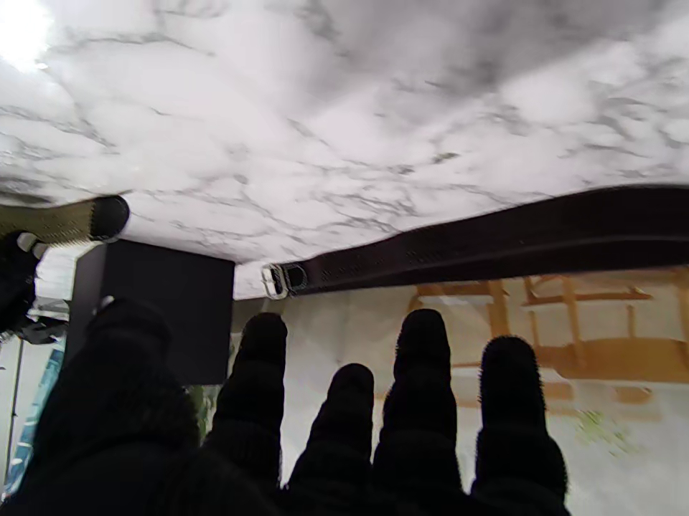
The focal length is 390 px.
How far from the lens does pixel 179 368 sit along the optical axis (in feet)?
1.325

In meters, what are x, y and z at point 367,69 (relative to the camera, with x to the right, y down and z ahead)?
(0.008, -0.071, 0.153)

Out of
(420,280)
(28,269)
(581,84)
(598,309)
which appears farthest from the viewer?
(598,309)

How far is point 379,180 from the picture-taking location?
0.249 meters

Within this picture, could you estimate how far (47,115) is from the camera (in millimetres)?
176

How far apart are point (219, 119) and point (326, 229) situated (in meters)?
0.172

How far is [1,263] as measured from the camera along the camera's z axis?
24.8 cm

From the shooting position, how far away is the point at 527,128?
193mm

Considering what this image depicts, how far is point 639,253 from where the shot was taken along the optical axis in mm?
310

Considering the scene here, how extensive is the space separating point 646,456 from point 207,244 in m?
0.583

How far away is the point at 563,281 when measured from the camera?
1.971 feet

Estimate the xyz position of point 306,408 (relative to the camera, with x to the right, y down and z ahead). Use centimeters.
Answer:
(-7.6, 29.6, 75.6)

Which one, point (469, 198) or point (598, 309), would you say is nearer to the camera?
point (469, 198)

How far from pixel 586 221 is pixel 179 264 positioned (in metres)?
0.369

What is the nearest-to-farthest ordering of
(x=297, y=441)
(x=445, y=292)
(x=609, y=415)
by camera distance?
(x=609, y=415), (x=445, y=292), (x=297, y=441)

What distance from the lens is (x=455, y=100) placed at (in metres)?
0.171

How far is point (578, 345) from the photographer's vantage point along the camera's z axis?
56.7 centimetres

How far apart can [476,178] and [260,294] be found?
1.735 ft

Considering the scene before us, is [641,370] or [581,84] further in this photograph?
[641,370]

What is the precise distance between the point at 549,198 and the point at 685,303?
0.412m

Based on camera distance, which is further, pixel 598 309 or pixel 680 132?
pixel 598 309

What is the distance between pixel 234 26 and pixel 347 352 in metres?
0.676

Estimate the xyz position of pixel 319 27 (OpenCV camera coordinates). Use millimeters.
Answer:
(-9, -76, 132)
